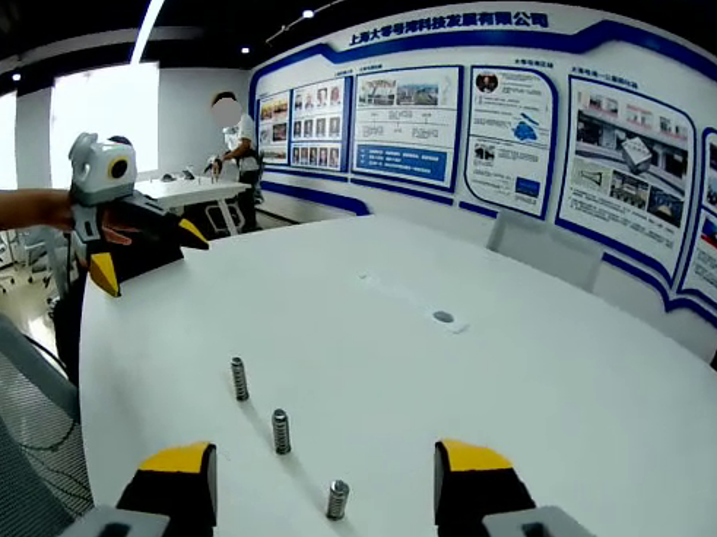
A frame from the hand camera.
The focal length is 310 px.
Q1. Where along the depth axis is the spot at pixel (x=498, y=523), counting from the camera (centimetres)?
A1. It's about 4.5 cm away.

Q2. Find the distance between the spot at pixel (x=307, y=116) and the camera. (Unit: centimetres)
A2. I'd estimate 344.9 cm.

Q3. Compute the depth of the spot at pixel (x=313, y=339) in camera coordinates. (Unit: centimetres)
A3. I'd say 45.9 cm.

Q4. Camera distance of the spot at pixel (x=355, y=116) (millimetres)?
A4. Maybe 2894 mm.

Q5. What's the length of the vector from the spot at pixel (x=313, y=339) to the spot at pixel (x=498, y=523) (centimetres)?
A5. Straight line: 42.9 cm.

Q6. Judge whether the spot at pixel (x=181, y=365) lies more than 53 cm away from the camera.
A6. no

